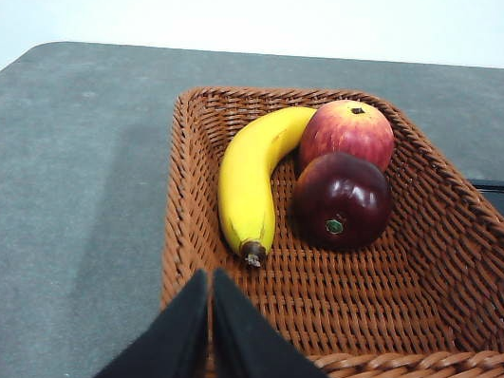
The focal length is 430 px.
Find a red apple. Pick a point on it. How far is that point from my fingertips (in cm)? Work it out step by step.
Where the fingertips would meet: at (213, 281), depth ≈ 12.3 cm
Red apple: at (345, 125), depth ≈ 31.6 cm
Ahead = object depth − fingertip depth = 31.6 − 12.3 = 19.3 cm
Right of the fingertips ≈ 9.8 cm
Down from the fingertips ≈ -6.8 cm
Total distance = √(ahead² + right² + down²) = √(19.3² + 9.8² + (-6.8)²) = 22.7 cm
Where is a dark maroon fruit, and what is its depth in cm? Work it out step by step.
Location: (343, 203)
Edges: (293, 200), (391, 200)
Span in the image = 391 − 293 = 98 px
Actual span ≈ 6.1 cm
Depth = focal length × actual span ÷ span in the image = 430 × 6.1 ÷ 98 = 26.8 cm
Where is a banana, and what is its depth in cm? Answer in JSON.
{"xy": [254, 151], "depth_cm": 31.9}
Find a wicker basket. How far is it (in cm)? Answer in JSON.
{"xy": [400, 315], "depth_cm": 25.3}
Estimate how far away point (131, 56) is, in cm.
65.0
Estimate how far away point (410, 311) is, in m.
0.255
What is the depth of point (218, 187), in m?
0.301
